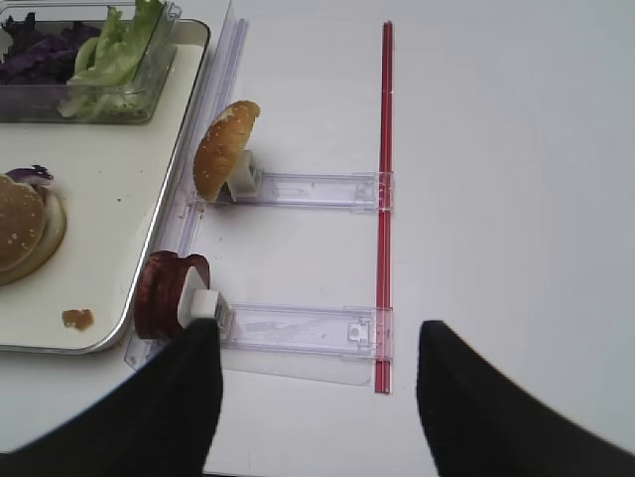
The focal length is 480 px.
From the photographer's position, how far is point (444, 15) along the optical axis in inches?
21.16

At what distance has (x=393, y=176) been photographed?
1.399 feet

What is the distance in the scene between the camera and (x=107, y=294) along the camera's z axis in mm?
379

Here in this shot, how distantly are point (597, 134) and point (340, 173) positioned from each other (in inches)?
9.15

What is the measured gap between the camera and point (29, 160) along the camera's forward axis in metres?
0.458

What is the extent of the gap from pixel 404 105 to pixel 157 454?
44.2 centimetres

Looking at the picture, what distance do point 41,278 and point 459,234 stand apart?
1.106 feet

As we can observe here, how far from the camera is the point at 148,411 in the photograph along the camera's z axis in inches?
3.03

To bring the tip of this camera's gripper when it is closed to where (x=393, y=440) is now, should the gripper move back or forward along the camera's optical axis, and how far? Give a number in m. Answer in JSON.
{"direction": "back", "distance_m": 0.021}

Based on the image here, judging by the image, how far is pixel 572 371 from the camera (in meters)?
0.332

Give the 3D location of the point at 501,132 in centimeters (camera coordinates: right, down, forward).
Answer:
(16.6, -8.3, 44.6)

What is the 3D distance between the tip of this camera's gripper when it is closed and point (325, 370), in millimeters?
232

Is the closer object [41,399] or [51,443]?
[51,443]

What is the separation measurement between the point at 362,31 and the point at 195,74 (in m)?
0.185

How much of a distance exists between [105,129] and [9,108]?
9.2cm

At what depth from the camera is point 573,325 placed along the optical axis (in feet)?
1.142

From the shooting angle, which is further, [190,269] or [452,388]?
[190,269]

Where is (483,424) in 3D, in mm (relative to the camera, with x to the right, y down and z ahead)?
(25, 31, 76)

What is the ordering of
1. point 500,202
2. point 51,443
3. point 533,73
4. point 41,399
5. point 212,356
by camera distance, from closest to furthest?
point 51,443
point 212,356
point 41,399
point 500,202
point 533,73

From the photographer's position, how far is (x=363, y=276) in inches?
14.86

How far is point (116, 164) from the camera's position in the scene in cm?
45.0

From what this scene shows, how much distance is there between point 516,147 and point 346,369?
25.0cm

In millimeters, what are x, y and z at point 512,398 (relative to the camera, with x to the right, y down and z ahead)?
(32, 29, 82)

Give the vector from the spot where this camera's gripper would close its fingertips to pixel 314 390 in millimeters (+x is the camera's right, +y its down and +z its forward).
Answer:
(-4, 81, 215)

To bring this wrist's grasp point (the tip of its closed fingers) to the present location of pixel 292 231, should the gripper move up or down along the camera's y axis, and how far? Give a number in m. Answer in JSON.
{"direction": "up", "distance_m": 0.027}

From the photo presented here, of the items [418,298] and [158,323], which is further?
[418,298]

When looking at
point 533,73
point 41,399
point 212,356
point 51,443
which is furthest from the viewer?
point 533,73
